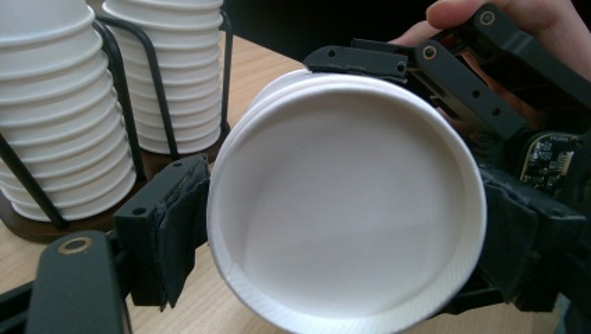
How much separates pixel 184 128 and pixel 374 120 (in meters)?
0.236

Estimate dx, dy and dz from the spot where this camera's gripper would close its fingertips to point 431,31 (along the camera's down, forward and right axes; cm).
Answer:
(-6.5, 1.5, 4.8)

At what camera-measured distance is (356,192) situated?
0.236 feet

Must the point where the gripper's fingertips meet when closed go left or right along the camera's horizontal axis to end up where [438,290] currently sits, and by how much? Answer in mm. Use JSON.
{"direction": "right", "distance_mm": 26}

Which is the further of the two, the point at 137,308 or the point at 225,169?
the point at 137,308

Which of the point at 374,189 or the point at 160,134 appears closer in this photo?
the point at 374,189

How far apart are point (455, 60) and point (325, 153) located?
0.074m

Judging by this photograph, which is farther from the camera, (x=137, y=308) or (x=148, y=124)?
(x=148, y=124)

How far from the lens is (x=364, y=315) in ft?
0.256

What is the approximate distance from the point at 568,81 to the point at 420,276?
9.3 cm

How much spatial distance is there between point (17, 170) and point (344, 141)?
19.5 centimetres

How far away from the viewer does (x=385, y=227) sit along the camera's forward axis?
7.4 centimetres

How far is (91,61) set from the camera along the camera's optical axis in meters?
0.175

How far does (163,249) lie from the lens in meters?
0.069

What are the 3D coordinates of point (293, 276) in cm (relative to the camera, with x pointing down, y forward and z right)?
(2.8, 7.7, 0.0)

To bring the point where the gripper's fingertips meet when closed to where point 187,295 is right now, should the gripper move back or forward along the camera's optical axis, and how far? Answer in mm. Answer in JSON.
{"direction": "forward", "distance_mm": 85}

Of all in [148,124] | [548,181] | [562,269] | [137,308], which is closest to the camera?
[562,269]

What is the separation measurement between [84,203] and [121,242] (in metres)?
0.181

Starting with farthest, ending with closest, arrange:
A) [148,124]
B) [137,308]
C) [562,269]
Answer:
[148,124], [137,308], [562,269]

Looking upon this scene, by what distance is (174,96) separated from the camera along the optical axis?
9.76 inches

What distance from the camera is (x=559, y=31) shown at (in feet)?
0.385

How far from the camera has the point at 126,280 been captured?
2.61 inches

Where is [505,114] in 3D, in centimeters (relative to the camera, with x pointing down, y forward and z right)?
(-1.9, 11.0, 7.7)

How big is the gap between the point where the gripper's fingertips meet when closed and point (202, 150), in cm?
20.8

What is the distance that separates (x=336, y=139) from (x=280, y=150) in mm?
13

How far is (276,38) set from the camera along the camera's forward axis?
4.493 ft

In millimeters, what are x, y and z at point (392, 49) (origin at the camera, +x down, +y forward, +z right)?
(-45, 116, 37)
